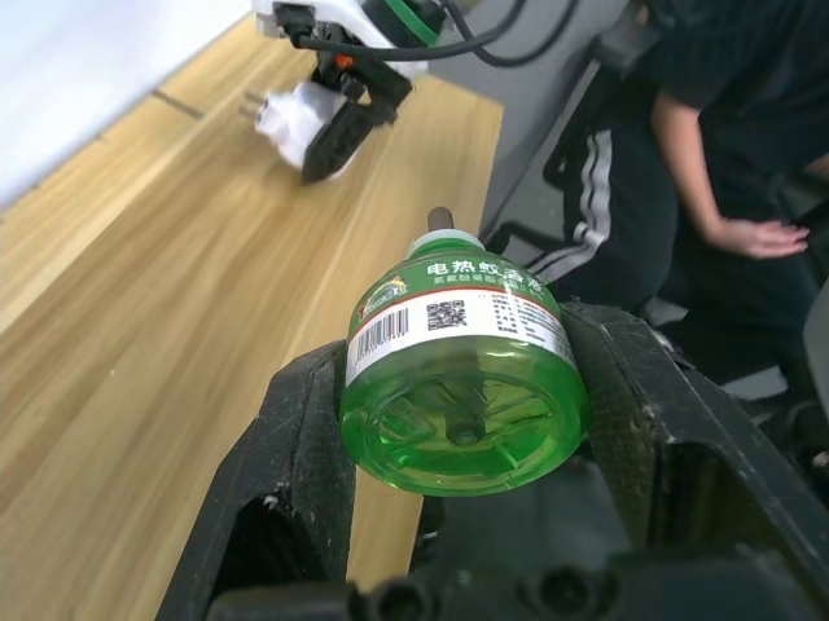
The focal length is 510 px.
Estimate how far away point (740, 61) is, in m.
0.802
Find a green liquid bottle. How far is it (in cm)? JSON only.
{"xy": [454, 377], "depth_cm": 7.9}
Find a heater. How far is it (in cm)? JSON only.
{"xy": [286, 119], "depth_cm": 31.9}
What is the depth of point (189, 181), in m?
0.322
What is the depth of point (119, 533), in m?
0.203
